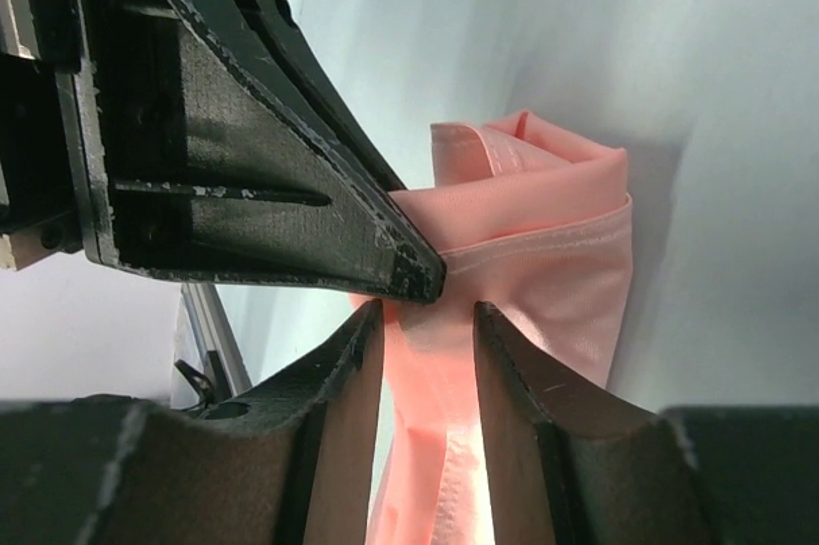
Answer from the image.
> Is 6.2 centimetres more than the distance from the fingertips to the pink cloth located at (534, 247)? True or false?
true
